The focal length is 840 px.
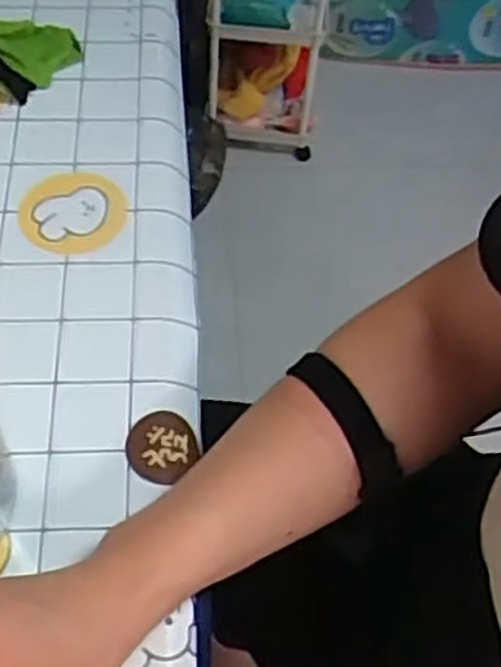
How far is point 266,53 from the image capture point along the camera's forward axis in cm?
167.8

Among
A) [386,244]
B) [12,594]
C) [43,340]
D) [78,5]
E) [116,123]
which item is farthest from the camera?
[386,244]

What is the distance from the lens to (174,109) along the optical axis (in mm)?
710

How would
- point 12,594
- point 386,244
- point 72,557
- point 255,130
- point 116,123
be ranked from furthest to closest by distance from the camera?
1. point 386,244
2. point 255,130
3. point 116,123
4. point 72,557
5. point 12,594

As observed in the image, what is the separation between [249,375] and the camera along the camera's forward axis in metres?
1.858

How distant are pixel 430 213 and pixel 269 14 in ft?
2.055

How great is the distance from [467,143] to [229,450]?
1592mm

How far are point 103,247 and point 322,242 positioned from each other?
50.81 inches

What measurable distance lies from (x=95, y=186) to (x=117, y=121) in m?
0.075

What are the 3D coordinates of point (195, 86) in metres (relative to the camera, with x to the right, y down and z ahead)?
(-0.109, -0.489, 1.629)

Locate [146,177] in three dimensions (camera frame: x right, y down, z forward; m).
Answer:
(-0.083, -0.124, 0.655)

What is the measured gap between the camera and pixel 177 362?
56.5 centimetres

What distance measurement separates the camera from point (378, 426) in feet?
1.549

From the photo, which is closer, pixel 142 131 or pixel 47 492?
pixel 47 492

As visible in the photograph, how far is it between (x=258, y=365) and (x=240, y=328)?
0.093 m

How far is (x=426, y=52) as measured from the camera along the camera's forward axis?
194.3 cm

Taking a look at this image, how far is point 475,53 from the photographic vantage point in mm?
1946

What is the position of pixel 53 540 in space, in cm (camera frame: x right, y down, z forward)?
(-11.5, 12.1, 49.2)

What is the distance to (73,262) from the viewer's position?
1.963 feet

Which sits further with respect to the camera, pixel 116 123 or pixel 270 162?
pixel 270 162

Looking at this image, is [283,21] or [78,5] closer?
[78,5]

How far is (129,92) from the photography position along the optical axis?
27.74 inches

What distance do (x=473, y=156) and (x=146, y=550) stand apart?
5.448 ft
